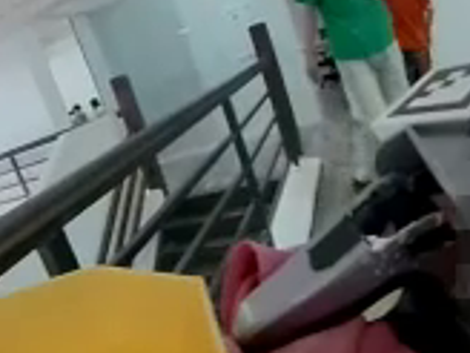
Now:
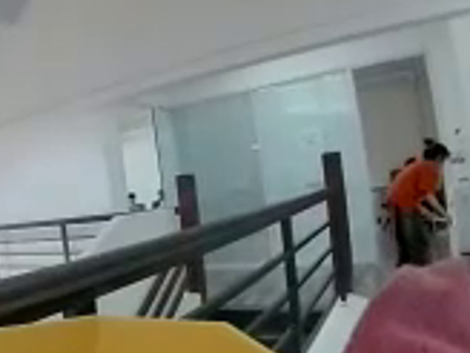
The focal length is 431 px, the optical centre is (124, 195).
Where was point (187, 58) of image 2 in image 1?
out of view
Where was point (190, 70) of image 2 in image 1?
out of view
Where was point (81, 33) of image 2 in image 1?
out of view
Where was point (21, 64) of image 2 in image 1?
out of view
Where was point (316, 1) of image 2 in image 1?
out of view
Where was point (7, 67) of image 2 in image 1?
out of view
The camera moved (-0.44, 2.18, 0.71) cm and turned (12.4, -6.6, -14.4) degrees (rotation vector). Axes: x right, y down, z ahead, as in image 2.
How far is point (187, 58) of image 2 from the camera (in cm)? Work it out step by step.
Same point in image 1: out of view, so can't triangulate
Depth by eye ≈ 394.8 cm
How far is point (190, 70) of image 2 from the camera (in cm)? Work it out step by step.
Same point in image 1: out of view, so can't triangulate
Depth by eye ≈ 395.9 cm
